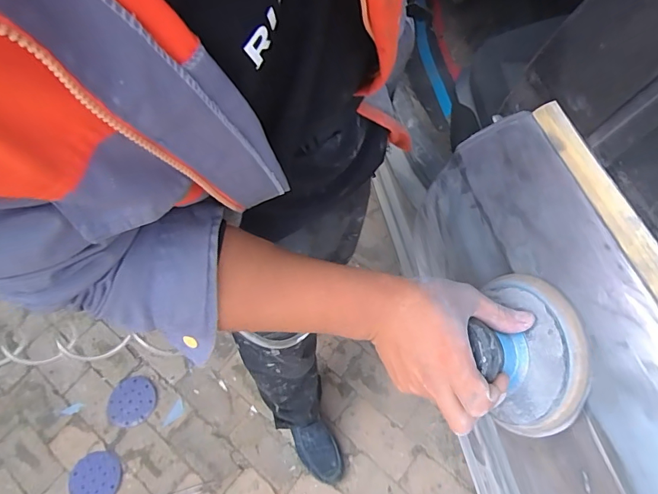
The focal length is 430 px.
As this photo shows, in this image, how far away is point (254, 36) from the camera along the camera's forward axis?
26.0 cm

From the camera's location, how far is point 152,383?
4.352 ft

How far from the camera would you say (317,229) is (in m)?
0.643

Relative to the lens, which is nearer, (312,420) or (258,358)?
(258,358)

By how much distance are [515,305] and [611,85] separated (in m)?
0.198

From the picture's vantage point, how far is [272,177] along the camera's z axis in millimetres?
370

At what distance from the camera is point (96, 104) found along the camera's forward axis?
217mm

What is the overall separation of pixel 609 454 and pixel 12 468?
1496 mm

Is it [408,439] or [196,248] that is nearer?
[196,248]

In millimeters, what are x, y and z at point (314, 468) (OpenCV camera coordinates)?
(-33, 580, 1136)

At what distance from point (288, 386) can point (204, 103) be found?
2.648 feet

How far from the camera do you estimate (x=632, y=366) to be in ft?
1.015

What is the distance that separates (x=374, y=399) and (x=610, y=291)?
99.8 cm

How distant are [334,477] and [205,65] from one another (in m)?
1.121

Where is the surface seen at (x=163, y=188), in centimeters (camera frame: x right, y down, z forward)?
(-10.3, -3.6, 28.7)

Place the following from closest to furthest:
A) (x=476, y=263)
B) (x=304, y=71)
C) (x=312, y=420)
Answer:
(x=304, y=71)
(x=476, y=263)
(x=312, y=420)

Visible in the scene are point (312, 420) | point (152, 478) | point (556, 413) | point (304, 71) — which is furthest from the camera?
point (152, 478)

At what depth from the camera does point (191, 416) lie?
4.218ft

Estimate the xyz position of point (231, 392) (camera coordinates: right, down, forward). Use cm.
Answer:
(-28.1, 43.0, 130.8)

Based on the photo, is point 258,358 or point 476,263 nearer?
point 476,263

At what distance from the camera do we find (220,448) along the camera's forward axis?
1.234 m

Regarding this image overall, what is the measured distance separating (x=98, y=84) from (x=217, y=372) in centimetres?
123.0

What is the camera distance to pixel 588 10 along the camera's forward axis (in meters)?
0.349
